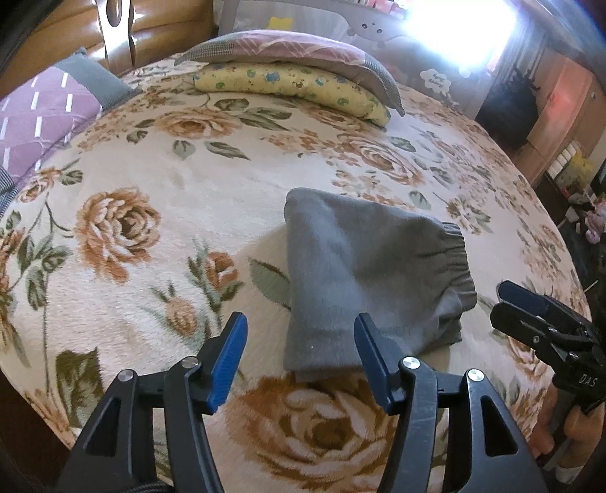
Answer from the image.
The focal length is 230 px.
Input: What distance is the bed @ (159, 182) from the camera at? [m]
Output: Depth: 0.258 m.
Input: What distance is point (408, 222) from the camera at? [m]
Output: Depth: 0.211 m.
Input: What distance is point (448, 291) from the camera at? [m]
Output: Depth: 0.187 m.
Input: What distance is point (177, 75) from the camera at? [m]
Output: Depth: 0.531 m.
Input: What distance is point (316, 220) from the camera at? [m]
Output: Depth: 0.206 m.
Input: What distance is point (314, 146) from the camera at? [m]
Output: Depth: 0.375 m.
